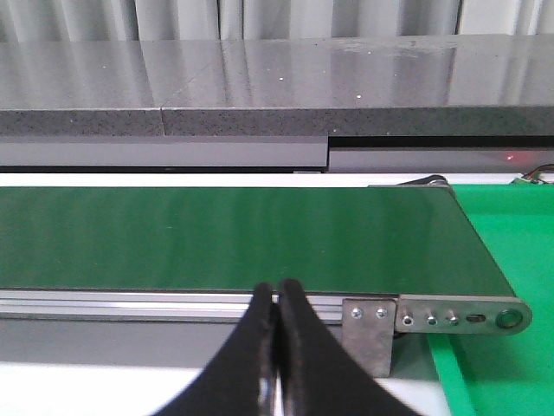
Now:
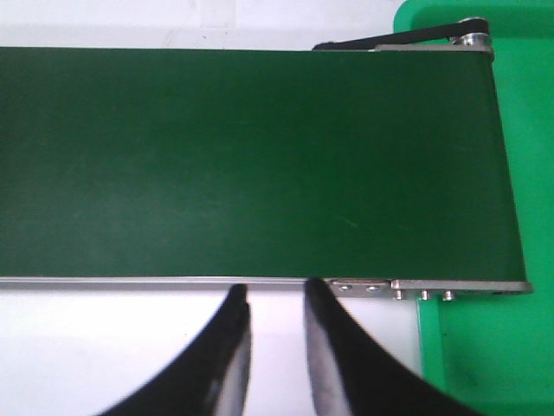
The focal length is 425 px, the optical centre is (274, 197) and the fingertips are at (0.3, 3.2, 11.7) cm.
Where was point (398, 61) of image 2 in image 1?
[383, 190]
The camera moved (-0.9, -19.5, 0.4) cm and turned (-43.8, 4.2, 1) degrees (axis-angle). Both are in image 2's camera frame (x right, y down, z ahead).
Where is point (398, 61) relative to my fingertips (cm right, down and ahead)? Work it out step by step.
Match in image 1: (383, 190)
Lens distortion: small
With the camera's turn undone = (383, 190) rotated by (43.8, -4.2, -1) degrees = (382, -222)
Disparity in y = -222 - 61 = -283 px
Pixels from centre = -222 - 197 = -419 px
Depth = (focal length · move down - pixels from centre · move ahead) / disparity = (425 · (-19.5) - (-419) · 0.4) / (-283) = (-8287.5 - (-167.6)) / (-283) = -8119.9 / (-283) = 28.7 cm
Right of the camera = (x - centre x) · depth / focal length = (398 - 274) · 28.7 / 425 = 8.4 cm
Down from the camera = (y - centre y) · depth / focal length = (61 - 197) · 28.7 / 425 = -9.2 cm
Offset = (right, down, depth) - fingertips = (8.4, -9.2, 28.7) - (0.3, 3.2, 11.7) = (8.1, -12.4, 17.0) cm
Between the fingers? no
